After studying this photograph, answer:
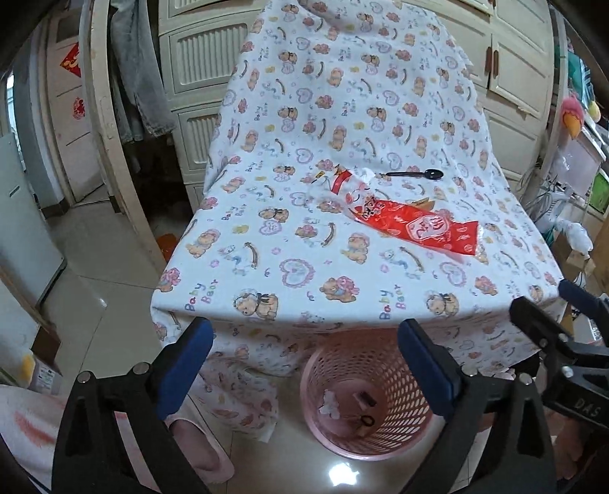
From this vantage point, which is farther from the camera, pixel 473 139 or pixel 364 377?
pixel 364 377

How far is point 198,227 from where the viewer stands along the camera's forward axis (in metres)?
0.26

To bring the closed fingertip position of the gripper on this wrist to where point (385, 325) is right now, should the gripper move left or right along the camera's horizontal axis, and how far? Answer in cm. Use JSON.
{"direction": "right", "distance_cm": 7.0}

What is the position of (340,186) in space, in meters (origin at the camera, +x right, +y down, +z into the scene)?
(0.045, -0.081, 0.271)

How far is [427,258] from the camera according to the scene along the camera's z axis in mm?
227

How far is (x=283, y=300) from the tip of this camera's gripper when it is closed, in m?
0.06

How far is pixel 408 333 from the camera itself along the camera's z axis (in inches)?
3.77

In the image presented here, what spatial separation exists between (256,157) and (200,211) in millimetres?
169

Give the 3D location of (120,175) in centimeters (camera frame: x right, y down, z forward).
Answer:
(-40.8, -17.6, 38.3)

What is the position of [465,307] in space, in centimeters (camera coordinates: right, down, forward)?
(15.4, 5.1, 18.0)

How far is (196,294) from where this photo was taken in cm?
19.1

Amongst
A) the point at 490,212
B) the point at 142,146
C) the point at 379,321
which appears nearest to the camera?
the point at 379,321

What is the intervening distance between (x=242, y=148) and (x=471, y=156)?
471 millimetres

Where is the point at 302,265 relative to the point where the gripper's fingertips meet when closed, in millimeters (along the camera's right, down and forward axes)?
(0, -24, 90)

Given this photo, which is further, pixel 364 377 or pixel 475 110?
pixel 364 377

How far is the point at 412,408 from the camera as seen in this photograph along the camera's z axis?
337mm

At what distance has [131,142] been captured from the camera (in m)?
0.56

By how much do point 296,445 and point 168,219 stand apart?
108.0cm

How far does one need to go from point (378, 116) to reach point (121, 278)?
101.4 cm

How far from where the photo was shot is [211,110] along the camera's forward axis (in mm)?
495

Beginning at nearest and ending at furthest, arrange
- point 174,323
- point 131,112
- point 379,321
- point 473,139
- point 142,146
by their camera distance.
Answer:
point 379,321
point 174,323
point 473,139
point 131,112
point 142,146

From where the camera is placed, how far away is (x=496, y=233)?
265 millimetres

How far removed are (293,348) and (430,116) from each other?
52.1 centimetres

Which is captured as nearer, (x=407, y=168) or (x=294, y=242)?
(x=294, y=242)

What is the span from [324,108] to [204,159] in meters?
0.40

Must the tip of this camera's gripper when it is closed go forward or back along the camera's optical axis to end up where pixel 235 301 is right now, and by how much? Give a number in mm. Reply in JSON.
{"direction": "forward", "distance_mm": 58}

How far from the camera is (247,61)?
307 mm
